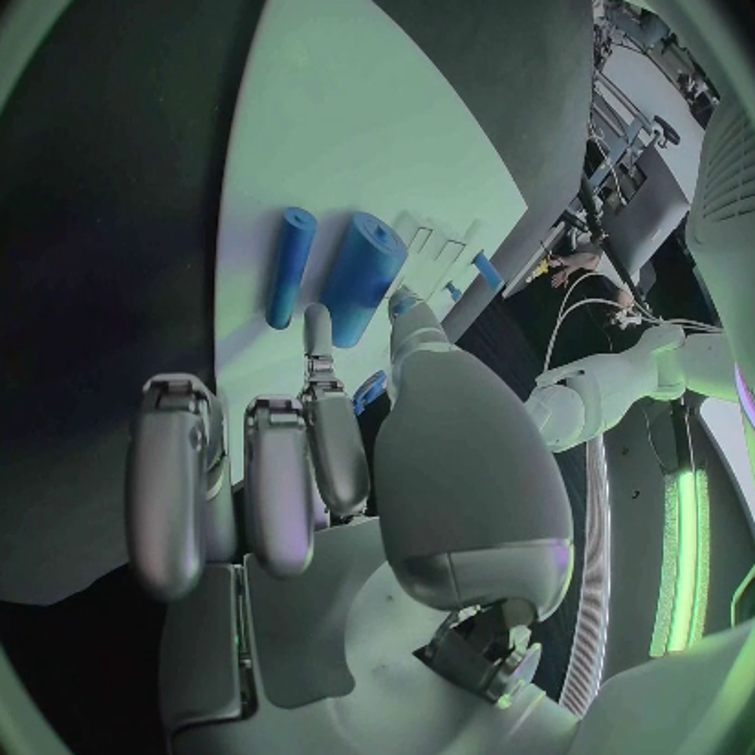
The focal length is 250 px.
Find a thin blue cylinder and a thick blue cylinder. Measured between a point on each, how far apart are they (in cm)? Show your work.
Thin blue cylinder: pixel (288, 268), depth ≈ 9.4 cm
Thick blue cylinder: pixel (361, 277), depth ≈ 11.4 cm
Difference in the image plane ≈ 3.0 cm
Depth difference = 11.4 - 9.4 = 2.0 cm
Distance = √(difference in the image plane² + depth difference²) = √(3.0² + 2.0²) = 3.6 cm
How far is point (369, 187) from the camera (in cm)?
10.8
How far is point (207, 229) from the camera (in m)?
0.07
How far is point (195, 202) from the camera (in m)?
0.06
